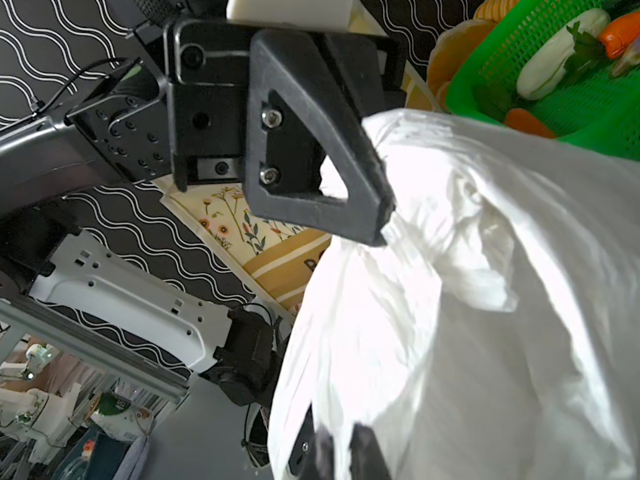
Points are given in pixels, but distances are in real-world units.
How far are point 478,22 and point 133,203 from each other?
2.134ft

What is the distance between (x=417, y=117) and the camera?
0.11 m

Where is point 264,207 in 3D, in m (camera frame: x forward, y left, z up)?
(0.162, 0.021, 0.012)

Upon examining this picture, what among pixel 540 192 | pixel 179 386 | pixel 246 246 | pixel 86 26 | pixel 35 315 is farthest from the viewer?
pixel 179 386

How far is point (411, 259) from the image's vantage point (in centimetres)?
10.6

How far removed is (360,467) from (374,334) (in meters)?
0.04

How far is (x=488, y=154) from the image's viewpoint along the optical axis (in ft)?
0.31

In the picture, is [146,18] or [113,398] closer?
[146,18]

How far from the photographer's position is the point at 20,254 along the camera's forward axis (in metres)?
0.40

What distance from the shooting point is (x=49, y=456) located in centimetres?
121.0

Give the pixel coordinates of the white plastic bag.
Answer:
(606, 303)

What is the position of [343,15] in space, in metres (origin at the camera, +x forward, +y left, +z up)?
(0.163, -0.010, 0.085)

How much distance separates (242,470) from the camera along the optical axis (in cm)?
58.9

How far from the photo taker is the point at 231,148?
0.558 ft

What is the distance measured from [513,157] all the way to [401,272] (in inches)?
1.54

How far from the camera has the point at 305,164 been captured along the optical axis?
0.16 m

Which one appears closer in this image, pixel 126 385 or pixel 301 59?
pixel 301 59

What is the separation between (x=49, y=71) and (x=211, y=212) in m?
0.37
